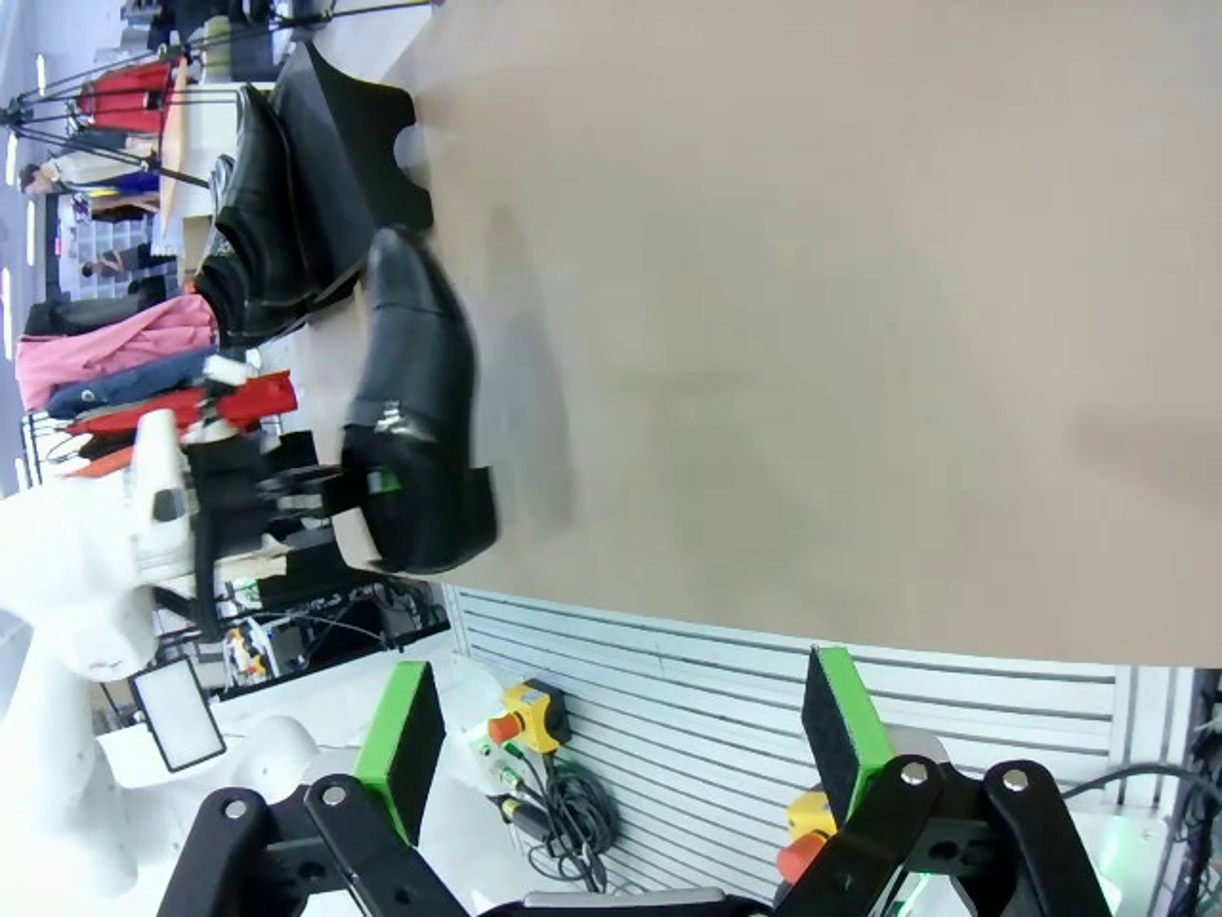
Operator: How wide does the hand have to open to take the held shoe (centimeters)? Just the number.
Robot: 9.5
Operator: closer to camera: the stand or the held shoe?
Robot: held shoe
